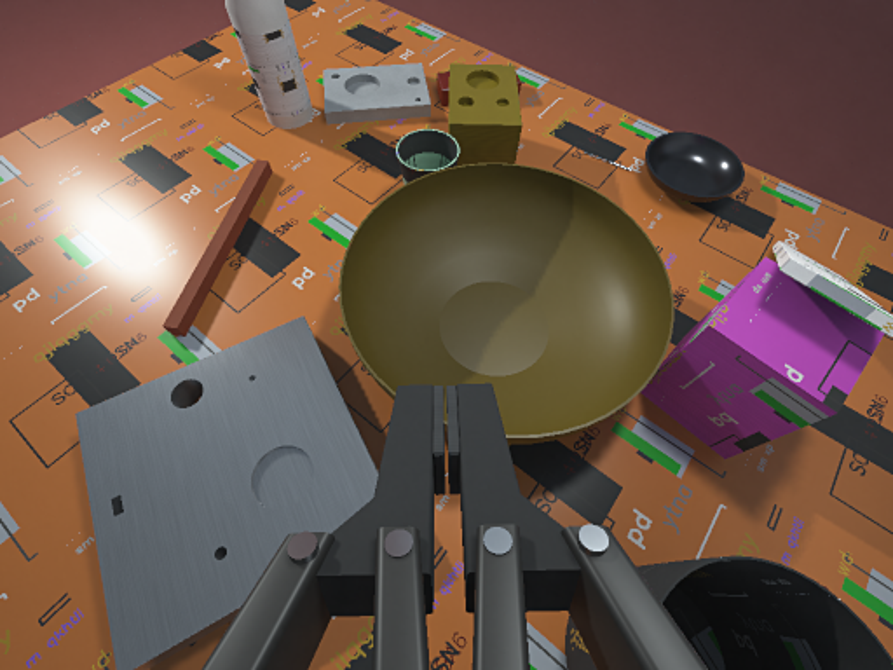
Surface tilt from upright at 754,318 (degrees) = 90
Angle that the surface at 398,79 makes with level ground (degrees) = 1
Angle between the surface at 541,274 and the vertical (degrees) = 67
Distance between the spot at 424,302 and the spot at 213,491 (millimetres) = 212
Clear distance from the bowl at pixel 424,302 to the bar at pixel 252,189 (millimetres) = 148
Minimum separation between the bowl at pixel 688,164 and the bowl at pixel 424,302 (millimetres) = 121
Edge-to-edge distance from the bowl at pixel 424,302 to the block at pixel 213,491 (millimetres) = 30
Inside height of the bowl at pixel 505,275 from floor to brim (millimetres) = 74
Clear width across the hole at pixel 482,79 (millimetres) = 34
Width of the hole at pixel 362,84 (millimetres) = 44
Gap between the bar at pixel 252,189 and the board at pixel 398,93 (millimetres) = 96
